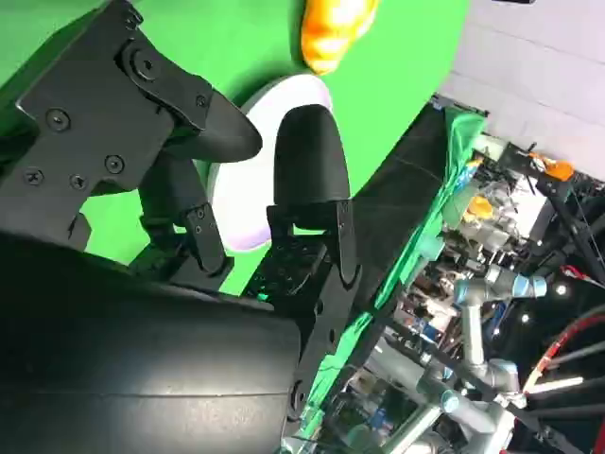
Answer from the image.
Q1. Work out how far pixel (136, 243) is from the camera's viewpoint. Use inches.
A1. 11.4 inches

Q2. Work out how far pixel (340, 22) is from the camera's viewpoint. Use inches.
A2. 11.7 inches

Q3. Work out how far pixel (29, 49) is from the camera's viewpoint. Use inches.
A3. 6.7 inches

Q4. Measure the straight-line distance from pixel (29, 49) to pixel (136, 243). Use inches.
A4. 6.0 inches

